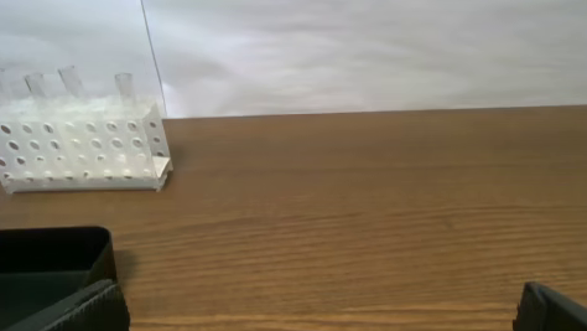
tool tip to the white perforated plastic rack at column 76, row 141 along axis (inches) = 12
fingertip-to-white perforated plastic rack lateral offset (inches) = 11 left
